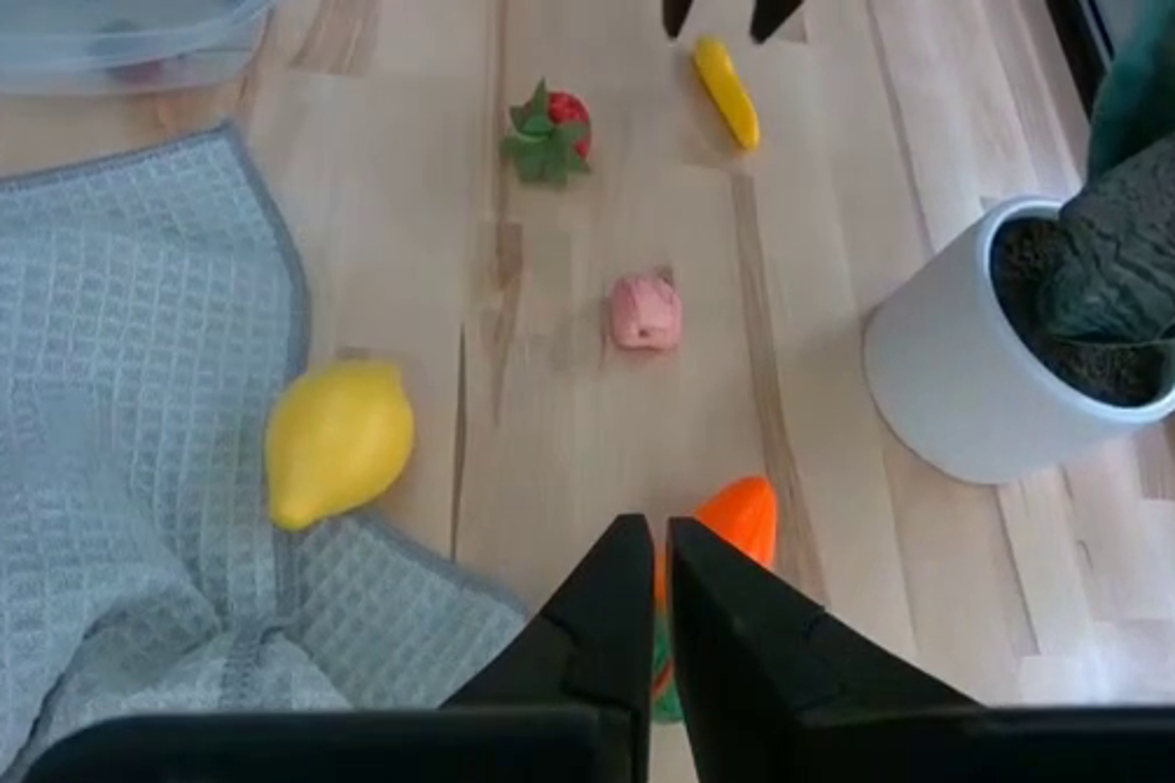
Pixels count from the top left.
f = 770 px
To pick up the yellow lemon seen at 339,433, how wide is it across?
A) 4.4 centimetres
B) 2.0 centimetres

A) 4.4 centimetres

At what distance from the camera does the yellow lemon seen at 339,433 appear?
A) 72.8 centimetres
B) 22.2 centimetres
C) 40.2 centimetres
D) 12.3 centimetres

B) 22.2 centimetres

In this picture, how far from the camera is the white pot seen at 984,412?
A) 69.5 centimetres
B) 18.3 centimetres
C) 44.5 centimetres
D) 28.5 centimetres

D) 28.5 centimetres

